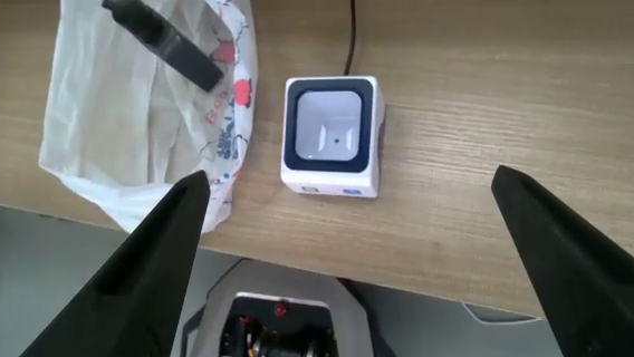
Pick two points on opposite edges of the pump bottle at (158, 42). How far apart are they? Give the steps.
Physical span: about 3.5 cm
Edges: (151, 52), (173, 26)
Apparent span = sqrt((173 - 151)^2 + (52 - 26)^2) = 34 px
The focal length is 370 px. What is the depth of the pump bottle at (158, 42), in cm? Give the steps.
Distance from the camera = focal length * physical span / apparent span = 370 * 3.5 / 34 = 38.1 cm
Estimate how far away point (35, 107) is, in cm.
53.0
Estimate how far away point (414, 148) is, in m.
0.390
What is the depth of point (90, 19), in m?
0.415
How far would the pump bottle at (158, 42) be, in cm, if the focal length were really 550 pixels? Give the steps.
Distance from the camera = focal length * physical span / apparent span = 550 * 3.5 / 34 = 56.6 cm
